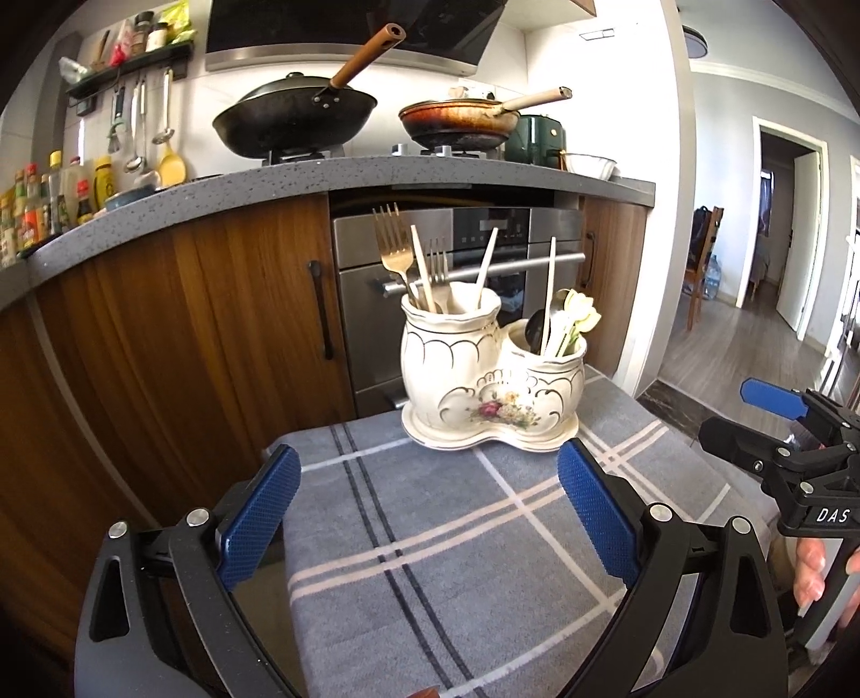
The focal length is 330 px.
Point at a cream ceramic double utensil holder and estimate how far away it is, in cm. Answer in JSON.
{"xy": [473, 381], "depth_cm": 27.1}
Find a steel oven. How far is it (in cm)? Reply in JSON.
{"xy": [371, 318], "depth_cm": 51.2}
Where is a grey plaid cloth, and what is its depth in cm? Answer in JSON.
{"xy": [455, 573], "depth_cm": 21.2}
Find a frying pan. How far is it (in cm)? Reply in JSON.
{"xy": [464, 124], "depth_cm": 63.7}
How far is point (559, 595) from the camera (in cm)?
18.5
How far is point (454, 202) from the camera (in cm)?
55.3
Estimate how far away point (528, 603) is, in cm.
18.3
